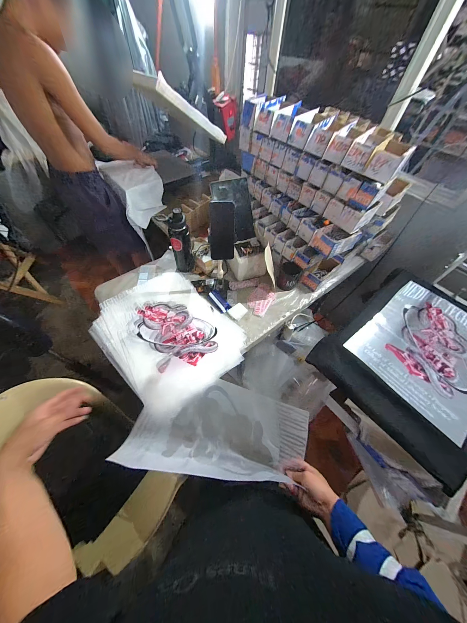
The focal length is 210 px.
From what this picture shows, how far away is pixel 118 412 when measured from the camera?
33.53 inches

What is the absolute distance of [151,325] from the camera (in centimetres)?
83.1

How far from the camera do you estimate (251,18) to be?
1.262 m

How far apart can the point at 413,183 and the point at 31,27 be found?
5.358 ft

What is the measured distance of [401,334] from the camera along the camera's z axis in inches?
27.98

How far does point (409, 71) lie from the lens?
0.836m

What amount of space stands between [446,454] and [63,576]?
31.80 inches

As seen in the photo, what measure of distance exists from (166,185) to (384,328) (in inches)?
55.96

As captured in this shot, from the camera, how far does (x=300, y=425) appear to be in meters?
0.595

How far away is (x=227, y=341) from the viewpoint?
2.638 feet

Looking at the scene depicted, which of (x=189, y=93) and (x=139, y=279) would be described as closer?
(x=139, y=279)

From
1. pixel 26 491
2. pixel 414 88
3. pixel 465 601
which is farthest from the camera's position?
pixel 465 601

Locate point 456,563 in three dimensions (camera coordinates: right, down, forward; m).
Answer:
(1.069, 1.207, 1.008)

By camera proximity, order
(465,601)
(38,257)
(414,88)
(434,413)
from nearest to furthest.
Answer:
1. (434,413)
2. (414,88)
3. (465,601)
4. (38,257)

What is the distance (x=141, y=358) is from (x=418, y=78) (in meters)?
1.500

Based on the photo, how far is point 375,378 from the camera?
2.040 ft

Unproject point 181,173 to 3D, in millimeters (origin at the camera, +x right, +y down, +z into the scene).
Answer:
(-332, -871, 1341)

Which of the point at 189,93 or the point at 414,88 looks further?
the point at 189,93

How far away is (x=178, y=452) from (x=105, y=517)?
1.718ft

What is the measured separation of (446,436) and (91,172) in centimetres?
173.4

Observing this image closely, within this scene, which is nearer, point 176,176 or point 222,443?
point 222,443

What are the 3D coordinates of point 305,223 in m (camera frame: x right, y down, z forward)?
(0.295, -0.354, 0.864)

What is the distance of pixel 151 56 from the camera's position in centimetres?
162.2
